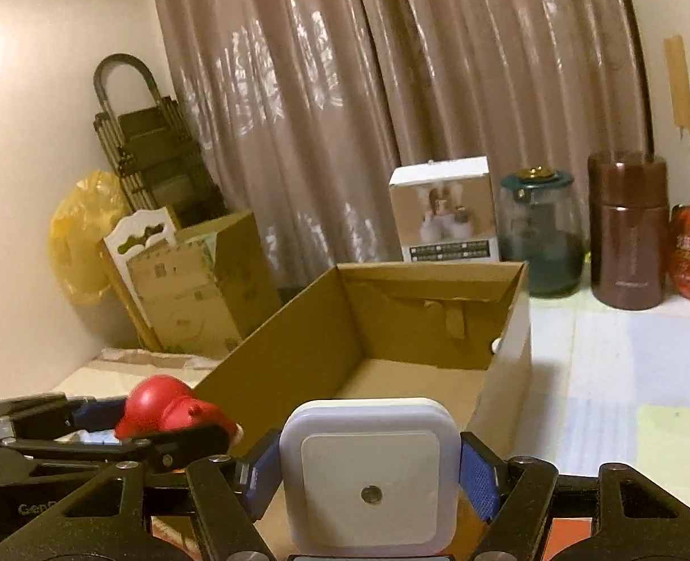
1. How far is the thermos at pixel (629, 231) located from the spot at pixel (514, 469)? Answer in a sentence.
The vector from the thermos at pixel (629, 231) to the spot at pixel (514, 469) has a length of 18.5in.
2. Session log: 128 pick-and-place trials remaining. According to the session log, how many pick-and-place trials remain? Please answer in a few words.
128 trials
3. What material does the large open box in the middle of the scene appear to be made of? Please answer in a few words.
Brown cardboard
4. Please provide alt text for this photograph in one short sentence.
A gripper holds a white, rounded-square object in front of an open box, with curtains and containers behind it.
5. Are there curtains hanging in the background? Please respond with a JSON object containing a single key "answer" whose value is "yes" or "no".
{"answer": "yes"}
